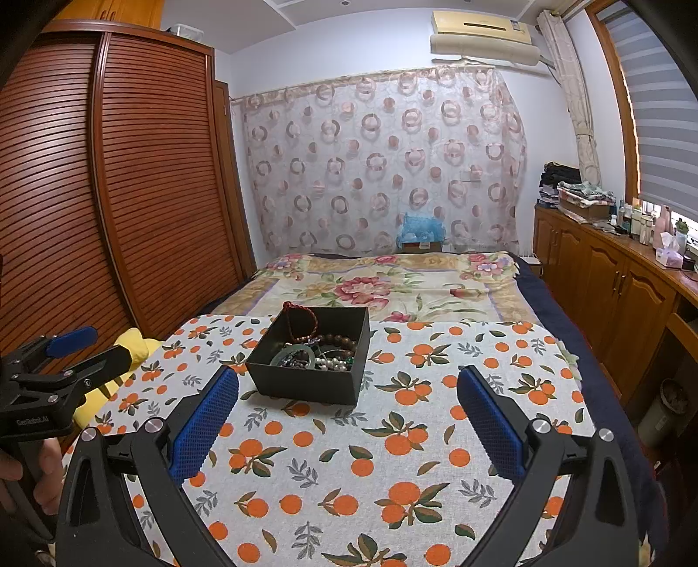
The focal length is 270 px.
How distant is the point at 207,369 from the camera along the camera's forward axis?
37.0 centimetres

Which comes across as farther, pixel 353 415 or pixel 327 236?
pixel 327 236

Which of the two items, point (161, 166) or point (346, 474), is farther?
point (161, 166)

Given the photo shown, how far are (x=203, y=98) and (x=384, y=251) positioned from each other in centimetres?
175.2

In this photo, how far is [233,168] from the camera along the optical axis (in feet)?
6.389

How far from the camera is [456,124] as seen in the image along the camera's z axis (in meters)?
1.610

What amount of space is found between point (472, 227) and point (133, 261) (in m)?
2.161

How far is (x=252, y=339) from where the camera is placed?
17.01 inches

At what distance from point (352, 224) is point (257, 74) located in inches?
66.39

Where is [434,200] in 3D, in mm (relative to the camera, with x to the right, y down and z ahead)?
(677, -736, 1941)

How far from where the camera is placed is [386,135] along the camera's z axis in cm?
178.8

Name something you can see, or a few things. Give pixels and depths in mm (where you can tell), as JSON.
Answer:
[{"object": "red cord bracelet", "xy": [300, 319]}, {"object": "yellow plush toy", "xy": [130, 349]}, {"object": "orange-print cloth", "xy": [393, 459], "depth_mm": 222}, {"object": "black open box", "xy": [306, 384], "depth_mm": 284}]

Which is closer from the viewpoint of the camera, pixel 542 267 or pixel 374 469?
pixel 374 469

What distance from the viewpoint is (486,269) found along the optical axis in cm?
123.3

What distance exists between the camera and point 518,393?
0.843 ft

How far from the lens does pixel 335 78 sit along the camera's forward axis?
162.5cm

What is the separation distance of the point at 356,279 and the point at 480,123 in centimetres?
157.1

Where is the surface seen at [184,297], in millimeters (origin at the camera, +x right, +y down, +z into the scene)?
(-716, 14, 1027)
